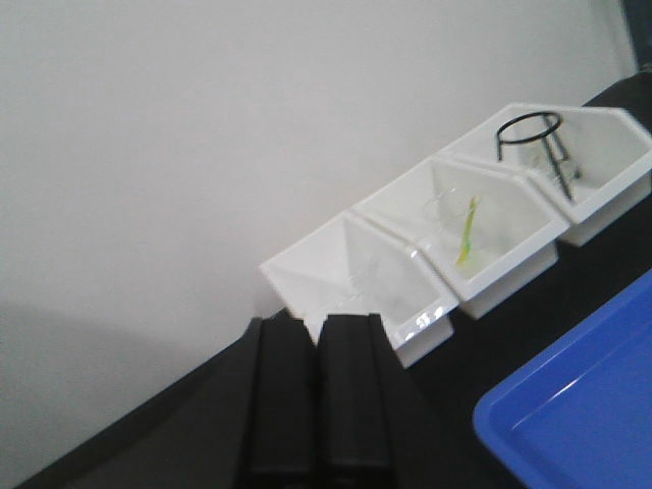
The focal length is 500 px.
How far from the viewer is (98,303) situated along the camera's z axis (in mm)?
691

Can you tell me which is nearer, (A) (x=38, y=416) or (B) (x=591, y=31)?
(A) (x=38, y=416)

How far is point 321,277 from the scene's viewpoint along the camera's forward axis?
2.402 feet

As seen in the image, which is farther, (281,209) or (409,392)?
(281,209)

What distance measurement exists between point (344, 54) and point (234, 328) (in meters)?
0.44

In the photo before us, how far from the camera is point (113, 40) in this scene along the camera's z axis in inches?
24.27

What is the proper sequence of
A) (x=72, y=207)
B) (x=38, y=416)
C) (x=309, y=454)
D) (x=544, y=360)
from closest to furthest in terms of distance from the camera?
1. (x=309, y=454)
2. (x=544, y=360)
3. (x=72, y=207)
4. (x=38, y=416)

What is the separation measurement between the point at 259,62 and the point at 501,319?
45.2 cm

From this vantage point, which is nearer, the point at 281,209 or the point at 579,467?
the point at 579,467

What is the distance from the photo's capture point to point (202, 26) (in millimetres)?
649

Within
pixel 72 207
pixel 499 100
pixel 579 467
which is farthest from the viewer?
pixel 499 100

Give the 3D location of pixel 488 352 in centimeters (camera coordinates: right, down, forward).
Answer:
(18.0, 13.8, 54.2)

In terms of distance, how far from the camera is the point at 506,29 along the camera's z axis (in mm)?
816

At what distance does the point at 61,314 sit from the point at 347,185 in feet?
1.46

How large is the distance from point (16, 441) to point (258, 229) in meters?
0.45

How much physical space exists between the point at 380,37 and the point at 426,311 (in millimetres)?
421

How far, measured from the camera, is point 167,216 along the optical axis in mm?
694

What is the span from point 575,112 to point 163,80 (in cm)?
53.8

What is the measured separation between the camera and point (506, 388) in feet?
1.50

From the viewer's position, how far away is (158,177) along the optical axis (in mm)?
677

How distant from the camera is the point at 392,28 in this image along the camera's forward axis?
743 mm

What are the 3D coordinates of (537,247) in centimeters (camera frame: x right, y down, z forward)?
(24.0, 2.5, 56.0)

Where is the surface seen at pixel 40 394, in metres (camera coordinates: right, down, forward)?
(-0.387, 0.235, 0.696)
